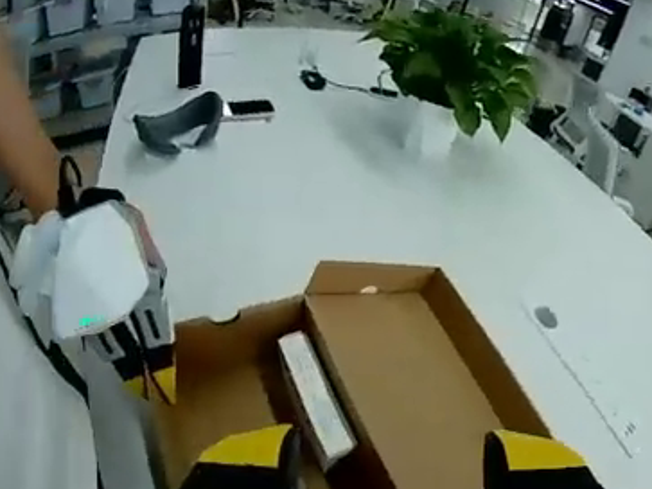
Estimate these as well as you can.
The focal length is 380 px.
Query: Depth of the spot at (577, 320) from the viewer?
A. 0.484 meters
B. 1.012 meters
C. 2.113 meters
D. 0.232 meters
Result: A. 0.484 meters
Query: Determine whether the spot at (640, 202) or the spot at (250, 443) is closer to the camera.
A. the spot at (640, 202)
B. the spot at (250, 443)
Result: B. the spot at (250, 443)
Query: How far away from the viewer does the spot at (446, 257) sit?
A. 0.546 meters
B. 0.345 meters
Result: A. 0.546 meters
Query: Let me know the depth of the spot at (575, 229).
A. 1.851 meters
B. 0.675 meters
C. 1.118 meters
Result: B. 0.675 meters
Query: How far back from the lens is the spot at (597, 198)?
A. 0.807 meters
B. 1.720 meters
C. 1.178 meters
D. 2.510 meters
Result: A. 0.807 meters
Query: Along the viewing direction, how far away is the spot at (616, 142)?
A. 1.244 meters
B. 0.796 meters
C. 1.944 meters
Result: B. 0.796 meters
